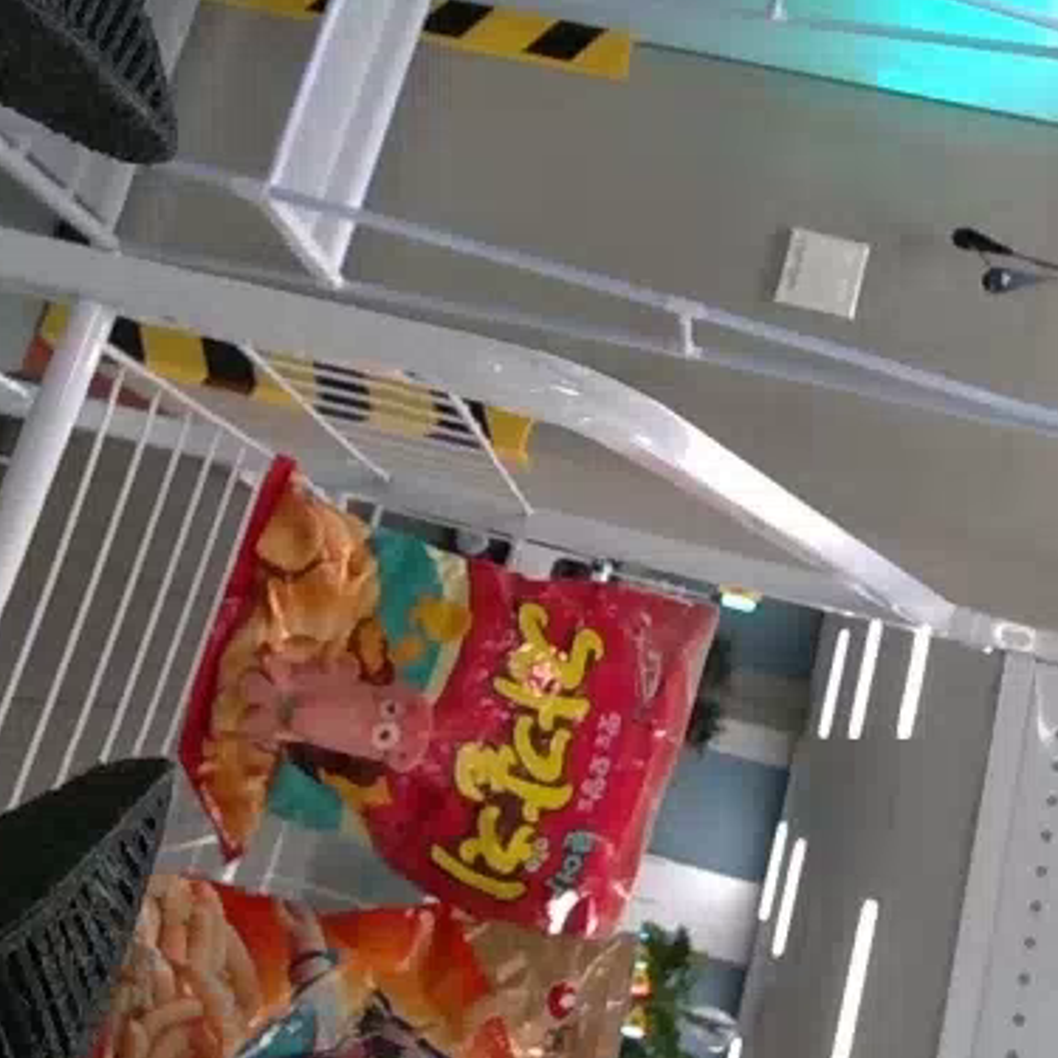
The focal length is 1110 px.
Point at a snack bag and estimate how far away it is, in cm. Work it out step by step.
Position in the image: (438, 706)
Endpoints: (211, 643), (657, 794)
Apparent span = sqrt((657 - 211)^2 + (794 - 643)^2) = 471 px
Real span ≈ 20.4 cm
Depth = focal length * real span / apparent span = 1110 * 20.4 / 471 = 48.1 cm
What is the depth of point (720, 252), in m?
1.679
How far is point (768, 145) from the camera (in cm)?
172.3
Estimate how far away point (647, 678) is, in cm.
50.4
